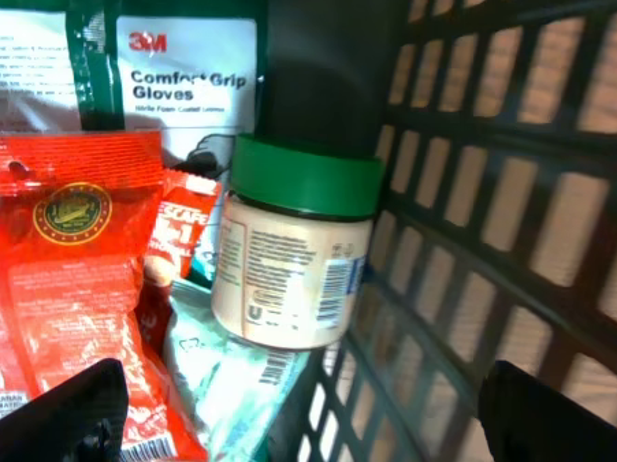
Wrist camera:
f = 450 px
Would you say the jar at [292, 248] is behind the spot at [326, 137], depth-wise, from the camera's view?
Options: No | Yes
No
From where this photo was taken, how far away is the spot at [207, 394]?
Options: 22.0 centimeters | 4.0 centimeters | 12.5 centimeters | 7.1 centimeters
22.0 centimeters
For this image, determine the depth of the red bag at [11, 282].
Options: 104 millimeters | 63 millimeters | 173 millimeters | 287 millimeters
173 millimeters
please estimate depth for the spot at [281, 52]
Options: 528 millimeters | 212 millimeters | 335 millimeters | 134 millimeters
212 millimeters
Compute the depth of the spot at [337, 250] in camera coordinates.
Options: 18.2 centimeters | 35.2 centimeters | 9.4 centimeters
18.2 centimeters
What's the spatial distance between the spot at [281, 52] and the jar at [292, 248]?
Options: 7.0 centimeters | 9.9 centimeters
9.9 centimeters
